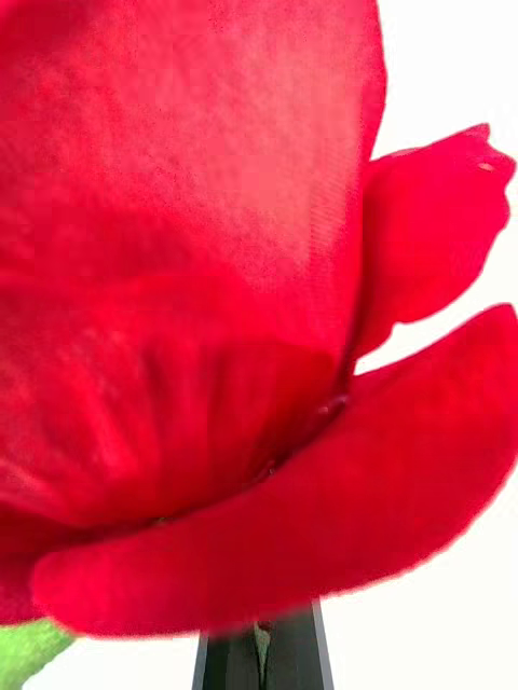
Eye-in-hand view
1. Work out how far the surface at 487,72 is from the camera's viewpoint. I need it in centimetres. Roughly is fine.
8
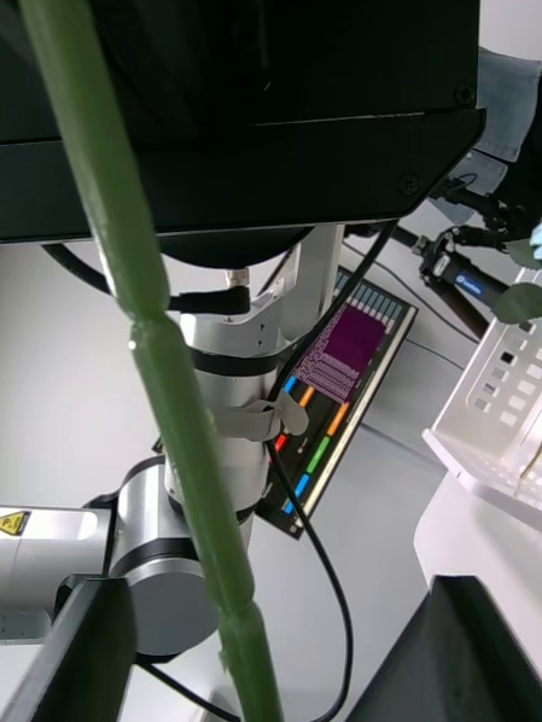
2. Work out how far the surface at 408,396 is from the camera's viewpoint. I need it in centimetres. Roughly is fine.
216
